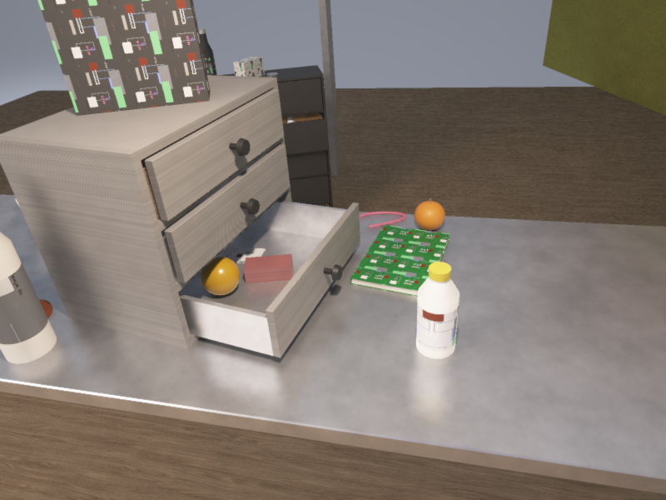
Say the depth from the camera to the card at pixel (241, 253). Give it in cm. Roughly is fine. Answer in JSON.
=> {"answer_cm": 99}
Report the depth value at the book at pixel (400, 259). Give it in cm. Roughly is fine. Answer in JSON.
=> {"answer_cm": 94}
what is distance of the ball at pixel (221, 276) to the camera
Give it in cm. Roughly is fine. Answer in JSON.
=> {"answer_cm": 84}
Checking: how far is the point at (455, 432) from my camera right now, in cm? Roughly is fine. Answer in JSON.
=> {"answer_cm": 63}
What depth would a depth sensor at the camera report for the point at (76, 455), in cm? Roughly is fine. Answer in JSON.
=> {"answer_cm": 161}
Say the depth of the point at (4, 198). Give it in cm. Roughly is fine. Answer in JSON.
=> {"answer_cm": 133}
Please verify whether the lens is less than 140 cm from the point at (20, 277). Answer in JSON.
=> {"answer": true}
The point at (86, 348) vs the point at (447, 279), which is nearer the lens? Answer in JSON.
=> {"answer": "point at (447, 279)"}
